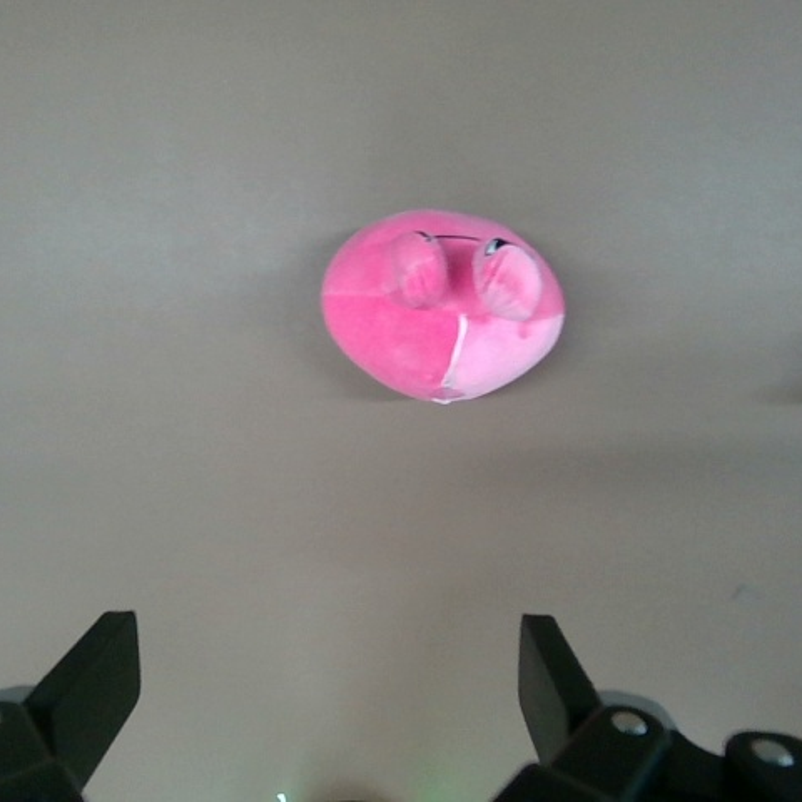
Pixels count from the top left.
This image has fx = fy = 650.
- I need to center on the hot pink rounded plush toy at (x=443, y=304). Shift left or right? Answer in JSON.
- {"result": "right"}
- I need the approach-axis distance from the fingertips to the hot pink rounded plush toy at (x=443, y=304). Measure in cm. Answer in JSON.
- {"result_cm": 30.6}
